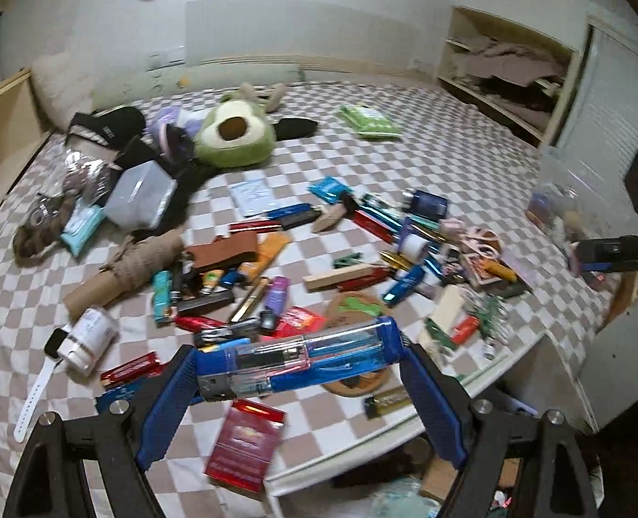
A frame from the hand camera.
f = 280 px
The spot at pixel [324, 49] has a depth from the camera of 1.091 m.
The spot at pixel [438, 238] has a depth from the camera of 0.489 m.
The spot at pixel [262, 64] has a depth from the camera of 0.972 m.
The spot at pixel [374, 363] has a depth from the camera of 0.106 m.
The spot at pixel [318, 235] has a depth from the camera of 0.457 m.
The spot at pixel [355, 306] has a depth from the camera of 0.361 m.
